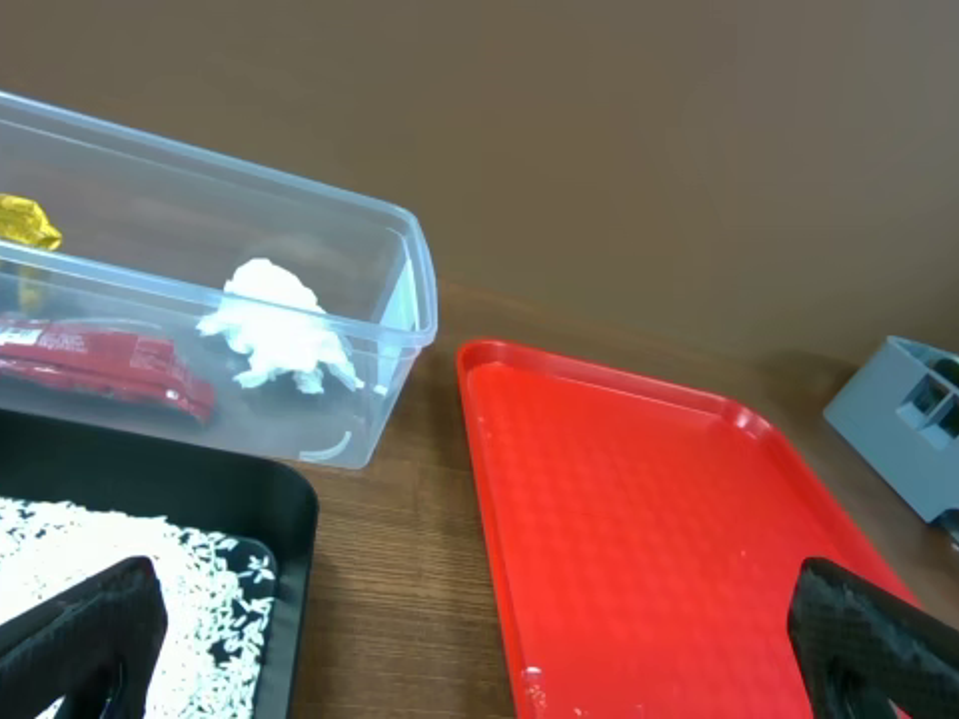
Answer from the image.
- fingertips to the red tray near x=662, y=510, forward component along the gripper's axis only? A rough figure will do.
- 27 centimeters forward.
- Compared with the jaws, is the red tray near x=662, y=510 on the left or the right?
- right
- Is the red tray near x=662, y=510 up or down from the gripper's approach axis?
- Down.
